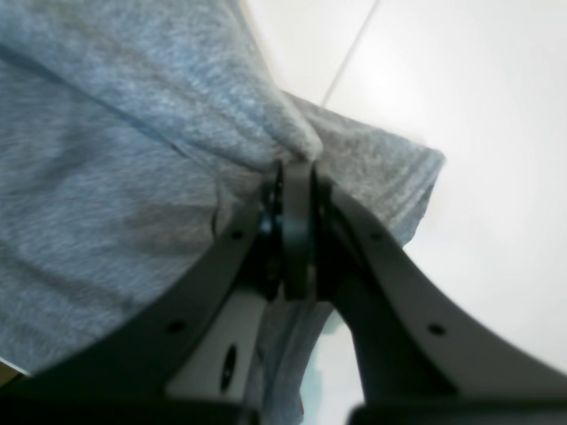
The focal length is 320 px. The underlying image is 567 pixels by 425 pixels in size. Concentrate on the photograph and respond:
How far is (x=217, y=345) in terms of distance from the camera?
0.06 m

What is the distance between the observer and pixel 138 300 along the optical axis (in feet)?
0.68

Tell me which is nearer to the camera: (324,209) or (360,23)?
(324,209)

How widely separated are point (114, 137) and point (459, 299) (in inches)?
9.18

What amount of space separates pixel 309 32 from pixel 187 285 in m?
0.16

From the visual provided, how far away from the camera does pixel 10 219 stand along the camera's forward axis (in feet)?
0.69

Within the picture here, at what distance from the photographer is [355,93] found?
0.18 metres

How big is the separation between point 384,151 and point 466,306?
0.12 metres

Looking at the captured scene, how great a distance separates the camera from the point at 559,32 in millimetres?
170

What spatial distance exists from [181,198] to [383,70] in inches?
5.41

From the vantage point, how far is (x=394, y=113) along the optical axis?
184 millimetres

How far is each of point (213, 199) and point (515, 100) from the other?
18.3 centimetres

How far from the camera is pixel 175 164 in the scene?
0.18 meters

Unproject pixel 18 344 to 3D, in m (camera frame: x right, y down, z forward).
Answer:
(-0.169, 0.085, 0.217)

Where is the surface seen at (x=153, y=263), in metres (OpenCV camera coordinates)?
(-0.078, 0.031, 0.203)

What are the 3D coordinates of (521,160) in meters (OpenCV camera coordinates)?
(0.143, -0.031, 0.185)

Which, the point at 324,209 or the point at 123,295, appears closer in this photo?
the point at 324,209

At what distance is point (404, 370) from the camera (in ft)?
0.19

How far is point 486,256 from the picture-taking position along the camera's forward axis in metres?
0.20

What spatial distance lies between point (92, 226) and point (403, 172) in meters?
0.18
